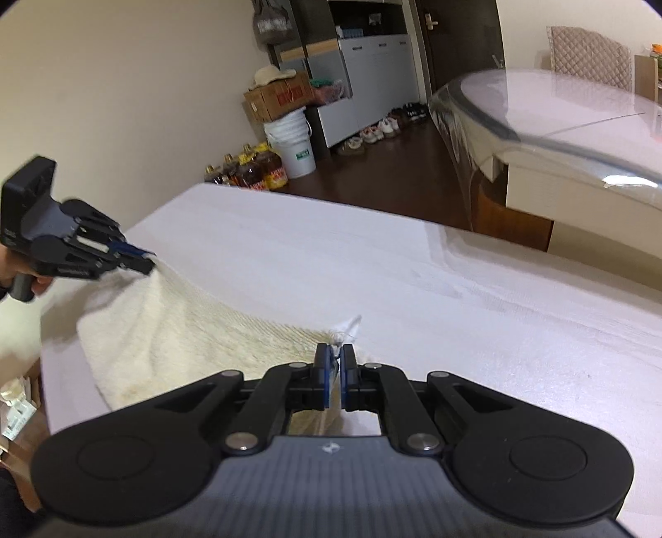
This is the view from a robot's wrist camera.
depth check: the spot at (x=317, y=330) vs the spot at (x=419, y=68), which is farther Answer: The spot at (x=419, y=68)
For this image, determine the depth of the spot at (x=257, y=325). Answer: 0.22 metres
How far is the spot at (x=312, y=20) from me, looking through this camera? Answer: 1.72 metres
What's the depth of the spot at (x=427, y=127) in this frame? Answer: 2.42 metres
how far away is the spot at (x=541, y=280) from the camera in this shot Answer: 0.19 metres
